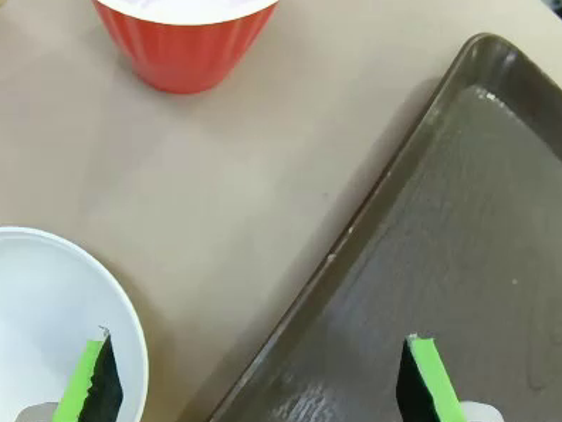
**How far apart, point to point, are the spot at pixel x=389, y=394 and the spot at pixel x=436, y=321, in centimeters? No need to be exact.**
5 centimeters

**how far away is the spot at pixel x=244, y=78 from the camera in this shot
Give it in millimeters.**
264 millimeters

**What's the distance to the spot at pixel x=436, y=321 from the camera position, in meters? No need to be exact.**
0.26 meters

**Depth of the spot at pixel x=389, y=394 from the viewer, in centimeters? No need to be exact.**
25 centimeters

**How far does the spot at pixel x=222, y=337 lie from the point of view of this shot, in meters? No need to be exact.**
0.24 meters

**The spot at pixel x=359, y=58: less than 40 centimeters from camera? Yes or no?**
yes

